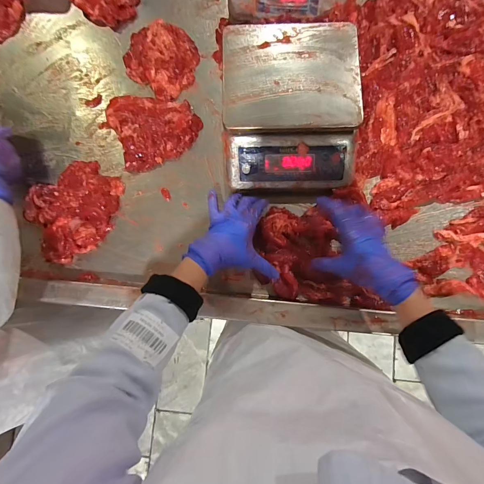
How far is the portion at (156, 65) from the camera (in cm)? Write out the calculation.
Opposite edges: (130, 36), (194, 82)
Physical size: about 15.7 cm
Size in pixels = sqrt((194 - 130)^2 + (82 - 36)^2) = 79 px
Focal length: about 300 px
Depth = focal length * physical size / size in pixels = 300 * 15.7 / 79 = 59.6 cm
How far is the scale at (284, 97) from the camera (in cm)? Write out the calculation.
Opposite edges: (290, 23), (290, 193)
Physical size: about 29.5 cm
Size in pixels = 193 - 23 = 170 px
Depth = focal length * physical size / size in pixels = 300 * 29.5 / 170 = 52.1 cm
